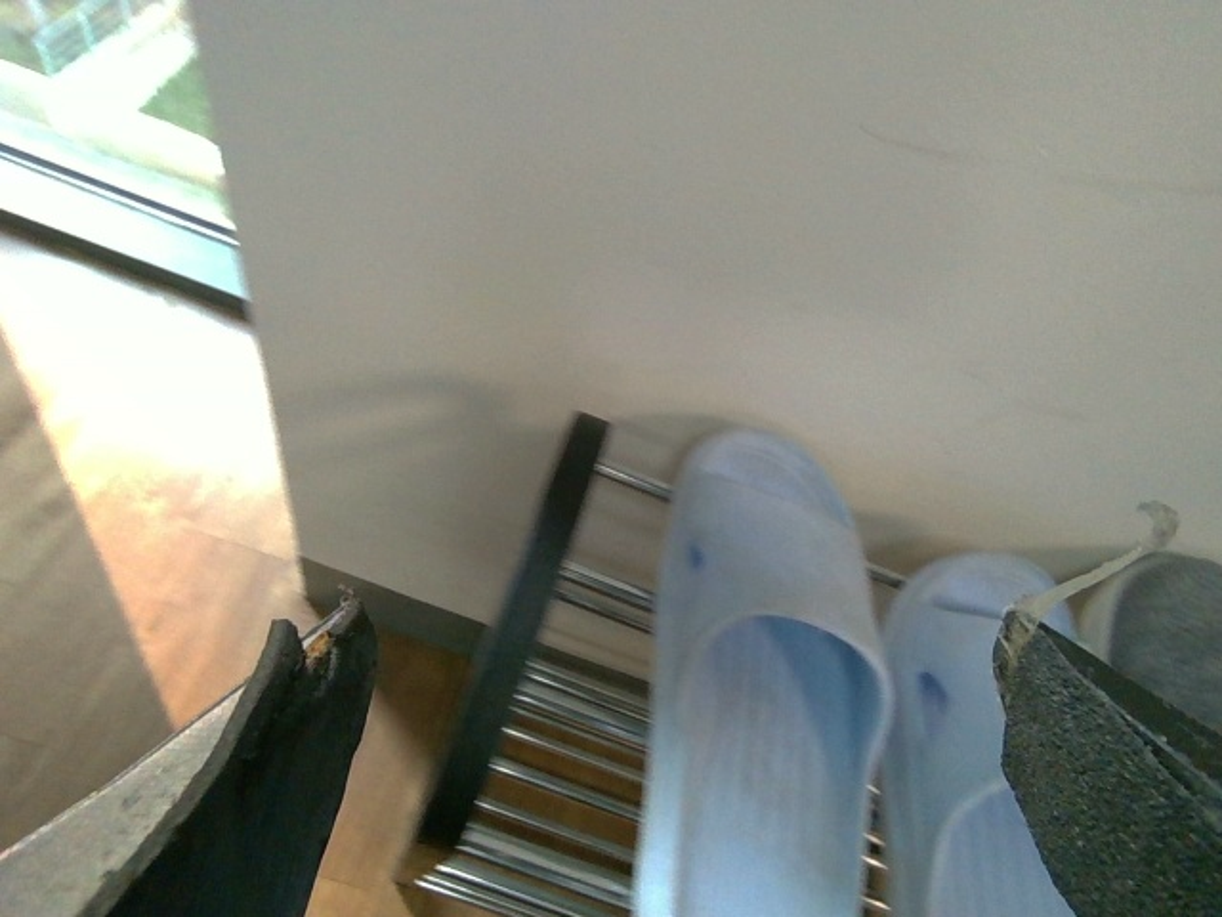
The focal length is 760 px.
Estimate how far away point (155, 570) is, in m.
0.803
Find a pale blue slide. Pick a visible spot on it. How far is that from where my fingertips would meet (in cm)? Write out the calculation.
Where the fingertips would meet: pixel (676, 629), depth ≈ 10.2 cm
Pale blue slide: pixel (770, 702), depth ≈ 31.0 cm
Ahead = object depth − fingertip depth = 31.0 − 10.2 = 20.8 cm
Right of the fingertips ≈ 5.7 cm
Down from the fingertips ≈ 7.4 cm
Straight-line distance = √(ahead² + right² + down²) = √(20.8² + 5.7² + 7.4²) = 22.8 cm
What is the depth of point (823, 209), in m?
0.291
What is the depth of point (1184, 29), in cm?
22.2
